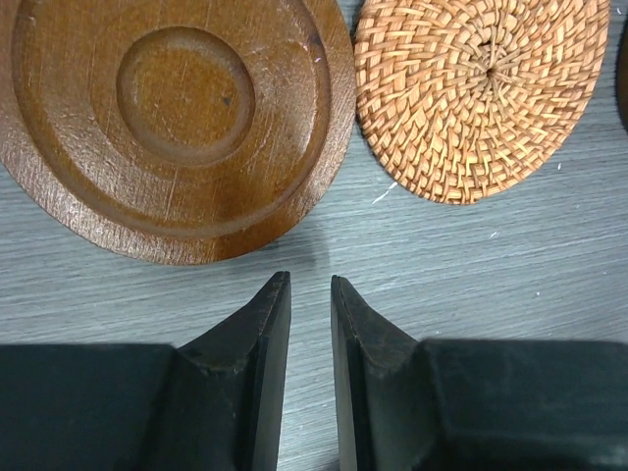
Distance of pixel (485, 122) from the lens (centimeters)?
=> 15.0cm
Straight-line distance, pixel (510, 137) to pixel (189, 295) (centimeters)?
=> 14.5cm
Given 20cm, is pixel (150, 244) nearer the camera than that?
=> Yes
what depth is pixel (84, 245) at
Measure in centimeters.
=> 13.4cm
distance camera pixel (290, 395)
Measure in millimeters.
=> 188mm
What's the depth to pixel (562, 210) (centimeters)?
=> 18.7cm
